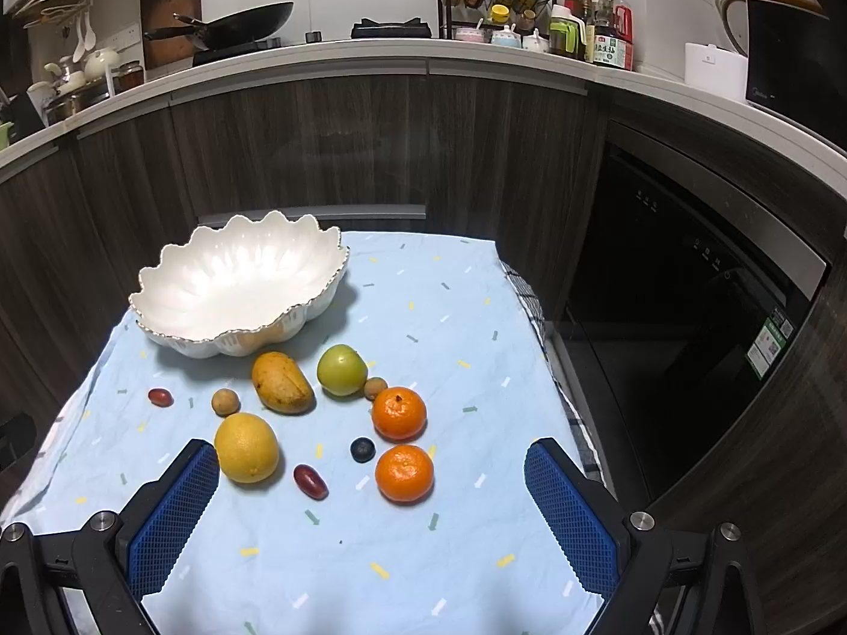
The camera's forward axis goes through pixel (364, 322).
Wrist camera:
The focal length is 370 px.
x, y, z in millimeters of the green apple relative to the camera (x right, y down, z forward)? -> [-28, 33, 335]
